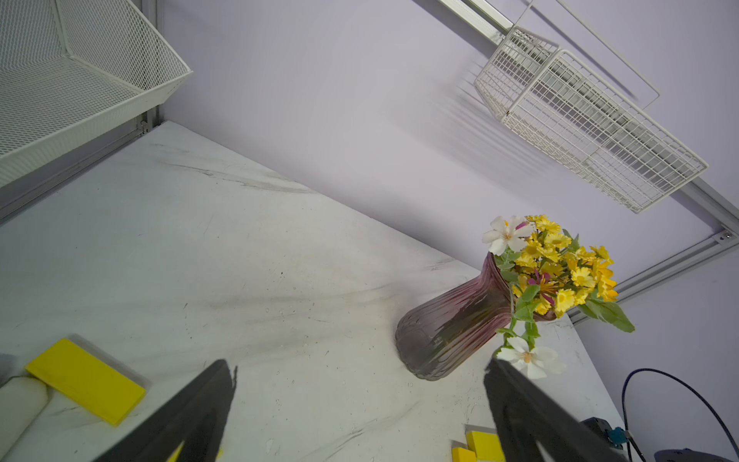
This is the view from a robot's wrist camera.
Input: Is the yellow block seen at (65,366) positioned to the left or right of the gripper in this frame? Answer in JSON.
Output: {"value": "left"}
Input: From the tips of the fingers, how far forward along the approach axis is the yellow block seen at (65,366)? Measure in centimeters. Round it. Answer in JSON.
Output: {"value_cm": 10}
